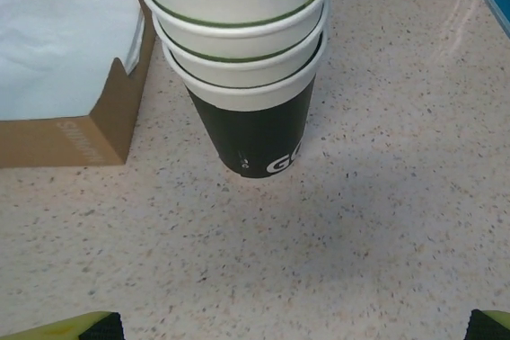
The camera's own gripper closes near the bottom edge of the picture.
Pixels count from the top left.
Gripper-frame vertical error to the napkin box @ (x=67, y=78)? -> up: 1.5in
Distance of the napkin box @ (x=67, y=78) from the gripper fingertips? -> 10.6in
